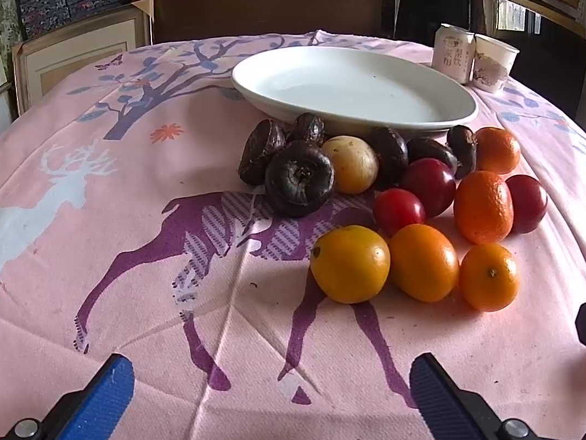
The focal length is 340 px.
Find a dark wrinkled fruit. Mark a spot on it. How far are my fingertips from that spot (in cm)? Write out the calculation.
Where the fingertips would meet: at (270, 351), depth ~ 13.1 cm
Dark wrinkled fruit: at (301, 171), depth ~ 19.4 cm
Forward = object depth - fingertip depth = 19.4 - 13.1 = 6.3 cm
Right of the fingertips ~ 1.8 cm
Down from the fingertips ~ -8.9 cm
Distance = sqrt(forward**2 + right**2 + down**2) = sqrt(6.3**2 + 1.8**2 + (-8.9)**2) = 11.1 cm
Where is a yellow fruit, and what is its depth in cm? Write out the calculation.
Position in the image: (350, 262)
Edges: (310, 264), (389, 264)
Apparent size = 389 - 310 = 79 px
Real size ~ 3.6 cm
Distance from the camera = focal length * real size / apparent size = 340 * 3.6 / 79 = 15.5 cm
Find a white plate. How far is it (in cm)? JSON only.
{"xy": [356, 89], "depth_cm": 34.3}
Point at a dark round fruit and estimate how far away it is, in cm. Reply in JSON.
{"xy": [386, 141], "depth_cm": 20.6}
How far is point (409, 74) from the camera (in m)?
0.356
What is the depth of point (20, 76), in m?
0.942
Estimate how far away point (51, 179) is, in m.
0.246
